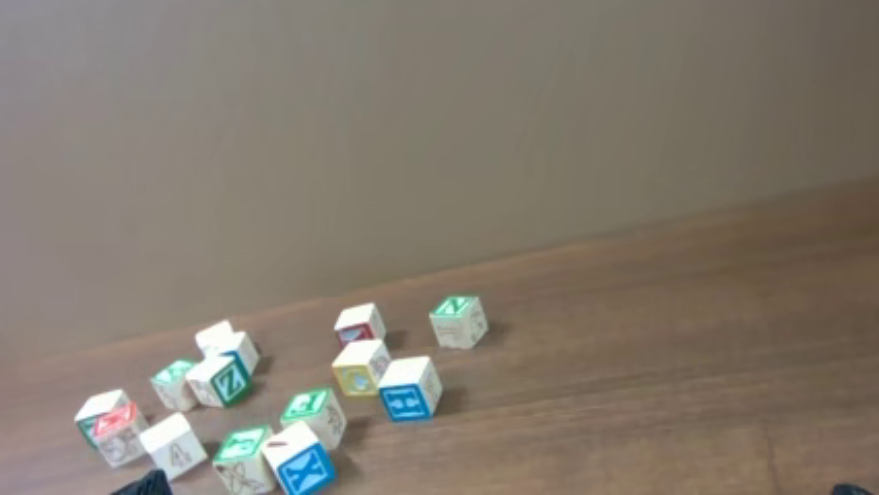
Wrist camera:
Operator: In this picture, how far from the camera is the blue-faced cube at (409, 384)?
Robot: 438 millimeters
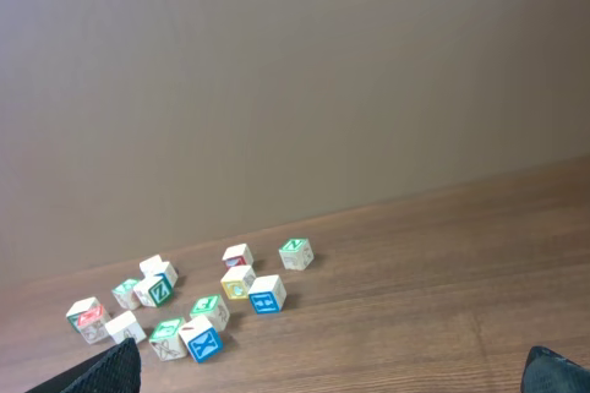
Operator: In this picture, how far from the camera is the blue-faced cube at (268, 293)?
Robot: 437 millimeters
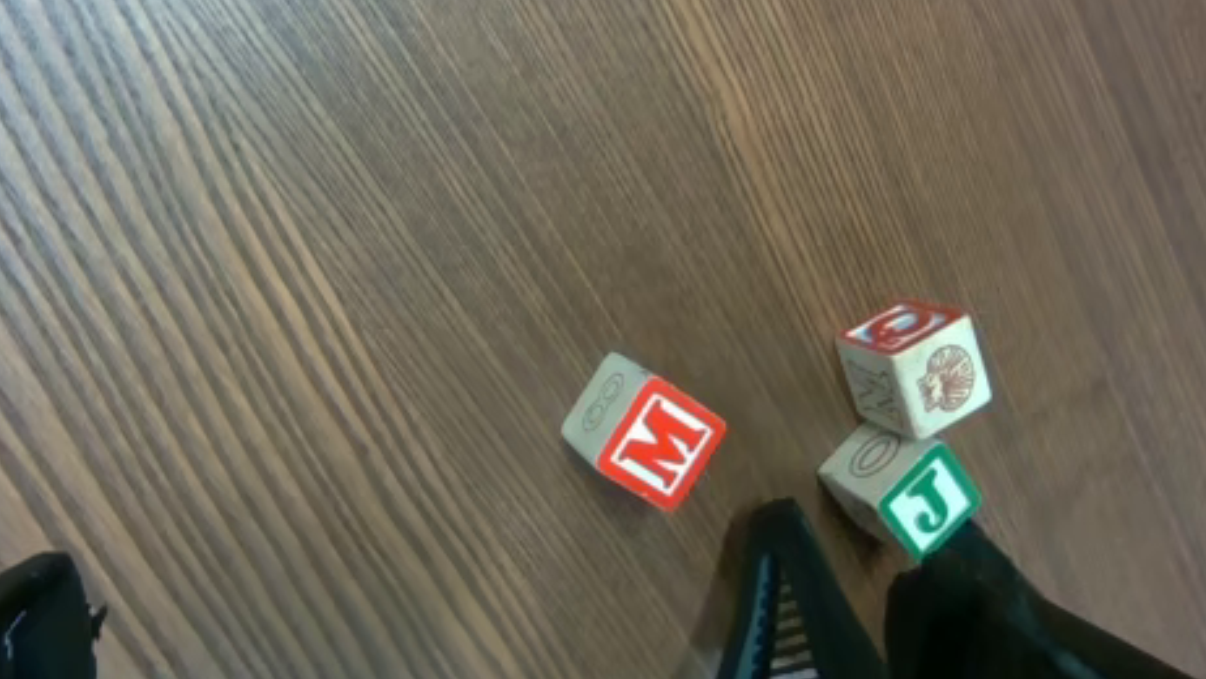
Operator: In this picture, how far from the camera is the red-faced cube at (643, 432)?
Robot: 233 millimeters
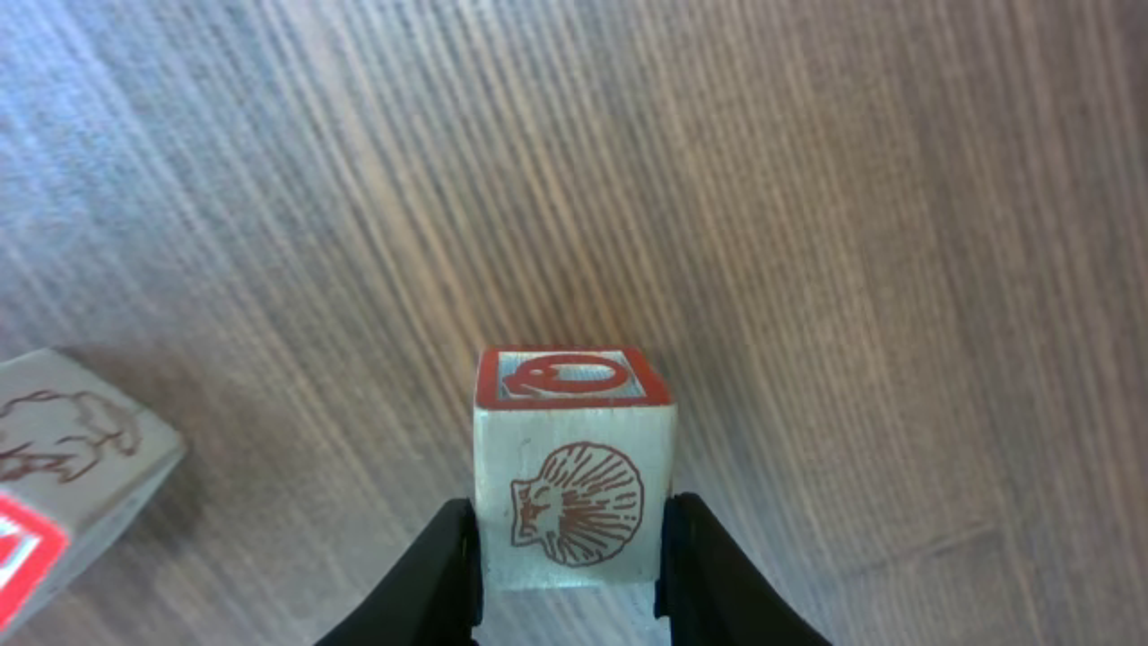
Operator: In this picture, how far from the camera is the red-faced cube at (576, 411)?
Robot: 85 millimeters
